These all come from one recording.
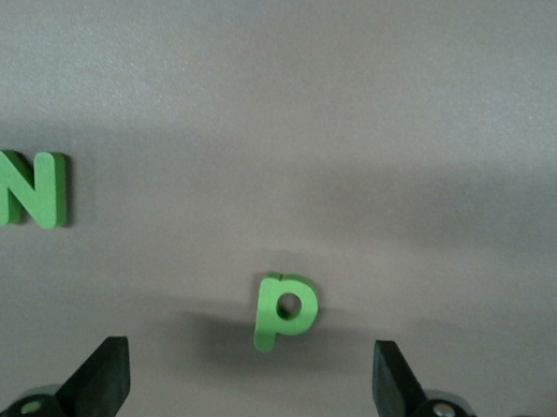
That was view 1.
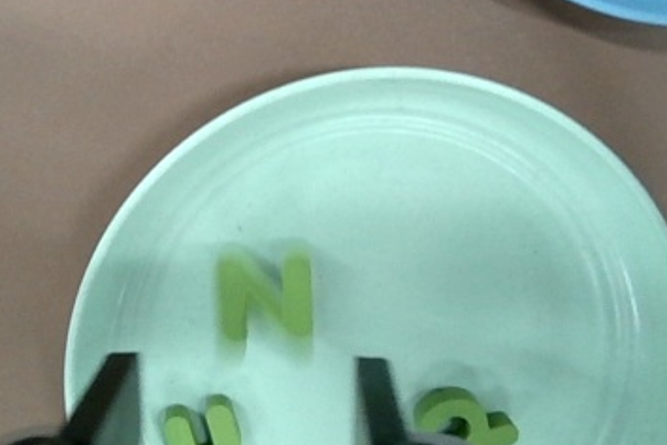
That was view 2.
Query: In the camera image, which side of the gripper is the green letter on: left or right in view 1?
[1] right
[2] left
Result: [2]
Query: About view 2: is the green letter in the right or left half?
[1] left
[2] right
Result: [2]
